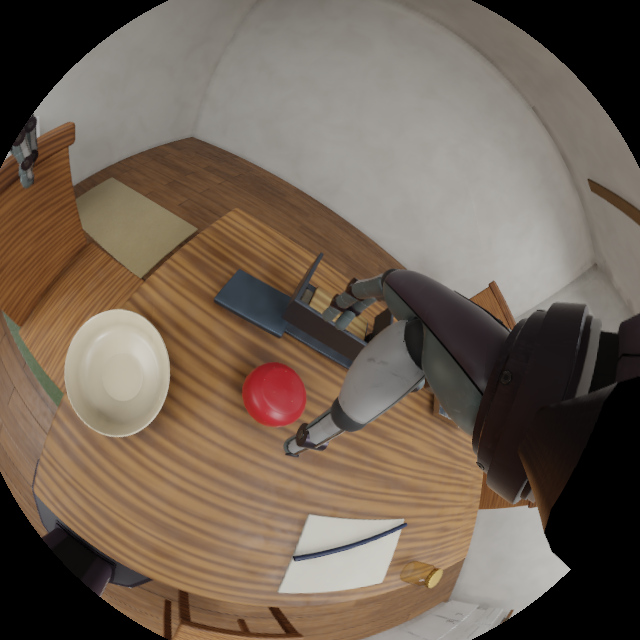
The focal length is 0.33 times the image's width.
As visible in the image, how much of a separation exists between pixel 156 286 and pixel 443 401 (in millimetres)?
422

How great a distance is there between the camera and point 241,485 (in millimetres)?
236

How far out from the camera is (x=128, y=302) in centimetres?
26.0

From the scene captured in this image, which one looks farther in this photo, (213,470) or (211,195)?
(211,195)

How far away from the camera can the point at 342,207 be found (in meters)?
2.220

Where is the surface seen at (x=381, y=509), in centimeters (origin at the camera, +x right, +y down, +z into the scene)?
(12.9, 39.8, 30.9)

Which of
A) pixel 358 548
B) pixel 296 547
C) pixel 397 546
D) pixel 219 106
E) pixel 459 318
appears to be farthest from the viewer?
pixel 219 106

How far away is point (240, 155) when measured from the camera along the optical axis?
1.944m

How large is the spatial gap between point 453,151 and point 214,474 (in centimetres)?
261.7

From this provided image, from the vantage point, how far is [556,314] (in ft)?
0.099

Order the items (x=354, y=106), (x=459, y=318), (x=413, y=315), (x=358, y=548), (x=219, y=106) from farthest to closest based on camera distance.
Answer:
(x=219, y=106) > (x=354, y=106) > (x=358, y=548) > (x=413, y=315) > (x=459, y=318)

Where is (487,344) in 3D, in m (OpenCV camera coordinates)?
(0.051, 0.007, 0.050)

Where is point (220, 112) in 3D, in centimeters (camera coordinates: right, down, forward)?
(-119.8, -249.8, 148.5)

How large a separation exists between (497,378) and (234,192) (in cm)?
211.7

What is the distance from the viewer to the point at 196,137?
1.759 m

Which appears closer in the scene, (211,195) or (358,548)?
(358,548)

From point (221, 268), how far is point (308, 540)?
0.534 meters

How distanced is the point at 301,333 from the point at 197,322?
19.3cm

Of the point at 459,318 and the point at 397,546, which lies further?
the point at 397,546

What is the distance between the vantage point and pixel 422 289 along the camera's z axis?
8.7 cm

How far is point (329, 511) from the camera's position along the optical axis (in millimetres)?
270

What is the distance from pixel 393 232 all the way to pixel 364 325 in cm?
221.1

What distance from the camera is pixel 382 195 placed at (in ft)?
6.464
